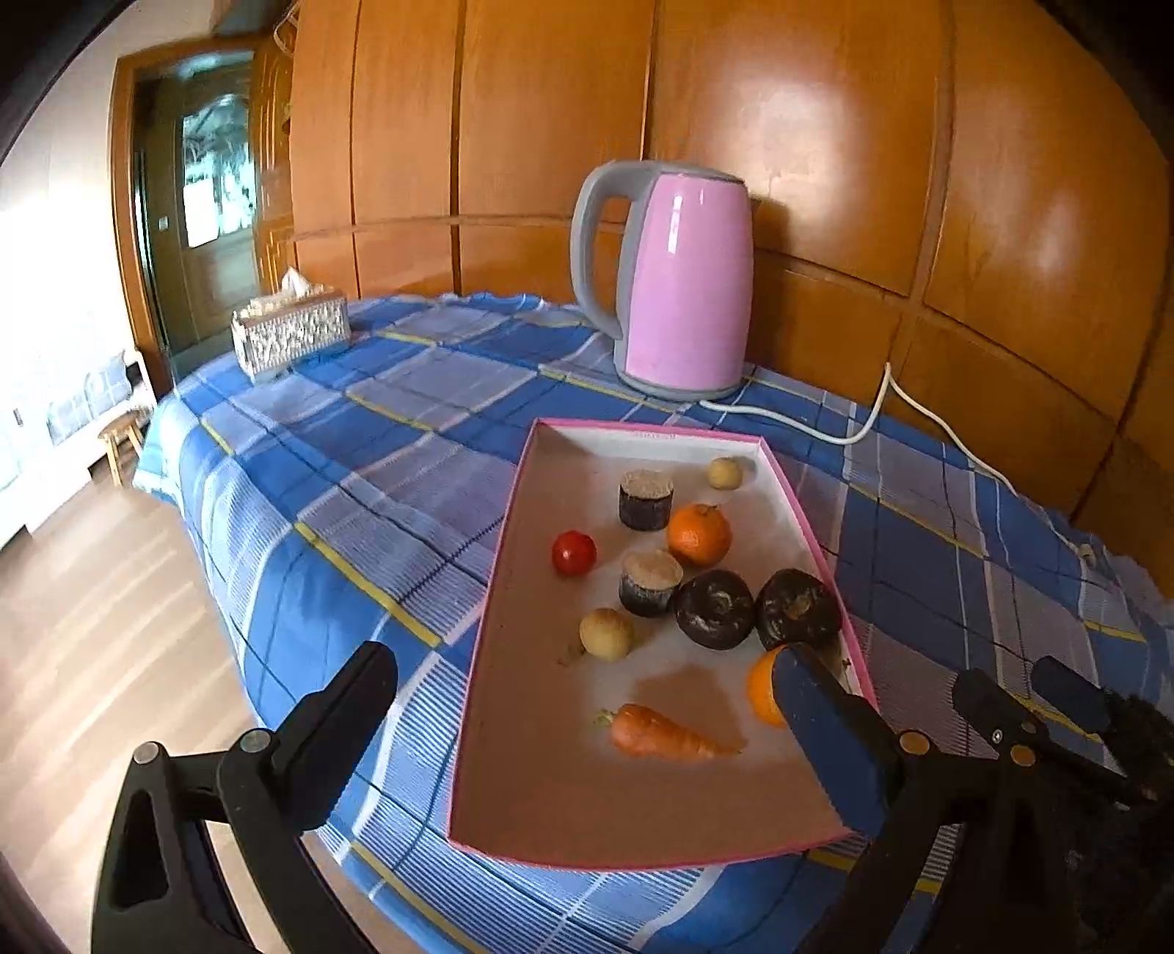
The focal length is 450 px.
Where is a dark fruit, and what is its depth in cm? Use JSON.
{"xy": [715, 604], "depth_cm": 21.8}
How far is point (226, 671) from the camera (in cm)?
66.2
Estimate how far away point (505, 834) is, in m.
0.146
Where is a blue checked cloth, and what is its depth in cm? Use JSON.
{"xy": [340, 494], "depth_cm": 30.5}
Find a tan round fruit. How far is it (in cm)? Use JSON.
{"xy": [605, 630], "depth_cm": 20.6}
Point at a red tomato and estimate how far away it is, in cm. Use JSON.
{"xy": [572, 555], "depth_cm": 24.7}
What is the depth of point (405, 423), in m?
0.395
